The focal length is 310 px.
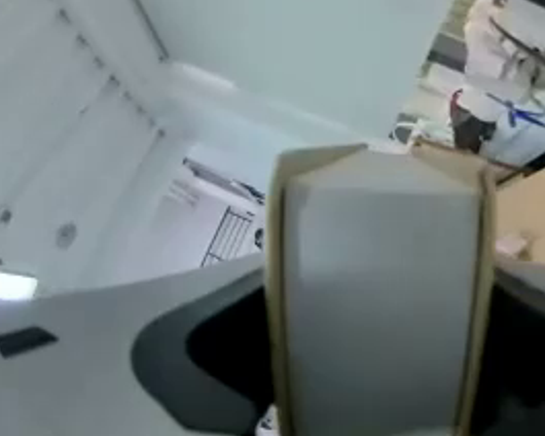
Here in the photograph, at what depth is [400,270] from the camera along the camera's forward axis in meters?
0.076

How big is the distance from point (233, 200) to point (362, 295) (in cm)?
836.0

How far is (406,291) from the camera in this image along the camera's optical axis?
77mm

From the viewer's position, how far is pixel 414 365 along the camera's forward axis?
0.083 metres

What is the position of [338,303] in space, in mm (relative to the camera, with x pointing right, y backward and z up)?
(16, -84, -23)

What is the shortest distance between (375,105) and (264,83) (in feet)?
2.553

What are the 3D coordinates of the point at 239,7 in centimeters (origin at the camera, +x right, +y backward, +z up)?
(-22.6, -132.5, 98.3)

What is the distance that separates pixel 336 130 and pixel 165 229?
727.9cm

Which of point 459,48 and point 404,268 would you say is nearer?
point 404,268

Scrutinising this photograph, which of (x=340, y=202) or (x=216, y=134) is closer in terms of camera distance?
(x=340, y=202)

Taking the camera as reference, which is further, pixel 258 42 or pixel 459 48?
pixel 258 42

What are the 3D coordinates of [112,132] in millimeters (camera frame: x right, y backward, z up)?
(-1441, -2751, 648)

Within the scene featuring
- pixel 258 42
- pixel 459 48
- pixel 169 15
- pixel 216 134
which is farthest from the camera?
pixel 216 134

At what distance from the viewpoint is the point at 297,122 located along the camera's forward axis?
2079 millimetres

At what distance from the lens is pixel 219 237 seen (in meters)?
8.634

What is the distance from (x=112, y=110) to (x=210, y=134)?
2.907ft

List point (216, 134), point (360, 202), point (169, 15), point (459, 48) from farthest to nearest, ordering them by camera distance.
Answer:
1. point (216, 134)
2. point (169, 15)
3. point (459, 48)
4. point (360, 202)

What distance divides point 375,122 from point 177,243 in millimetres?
7475

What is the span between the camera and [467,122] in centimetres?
106.0

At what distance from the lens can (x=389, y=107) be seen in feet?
5.114

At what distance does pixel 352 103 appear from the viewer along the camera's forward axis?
1699 millimetres

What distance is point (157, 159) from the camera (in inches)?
132.48

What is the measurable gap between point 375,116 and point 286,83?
591 millimetres
